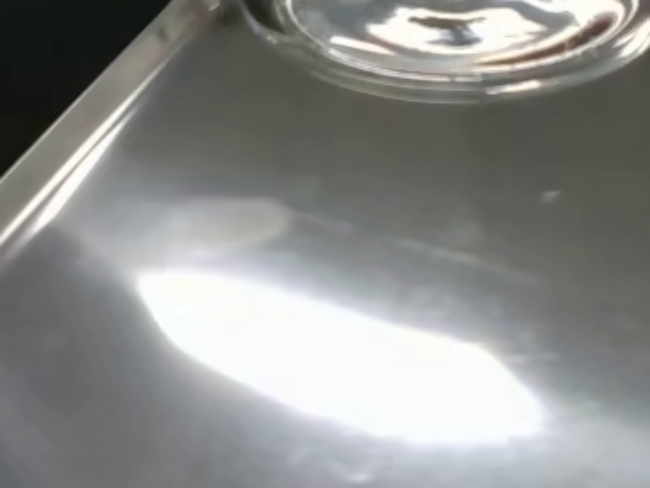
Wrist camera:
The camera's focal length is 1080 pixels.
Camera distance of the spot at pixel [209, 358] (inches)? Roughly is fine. 7
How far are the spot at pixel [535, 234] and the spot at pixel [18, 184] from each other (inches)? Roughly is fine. 4
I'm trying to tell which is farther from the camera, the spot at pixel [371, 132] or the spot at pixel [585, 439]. spot at pixel [371, 132]
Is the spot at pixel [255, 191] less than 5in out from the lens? no
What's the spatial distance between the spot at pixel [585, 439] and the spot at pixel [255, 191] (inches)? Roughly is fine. 3
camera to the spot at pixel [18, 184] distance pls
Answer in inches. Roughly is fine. 9
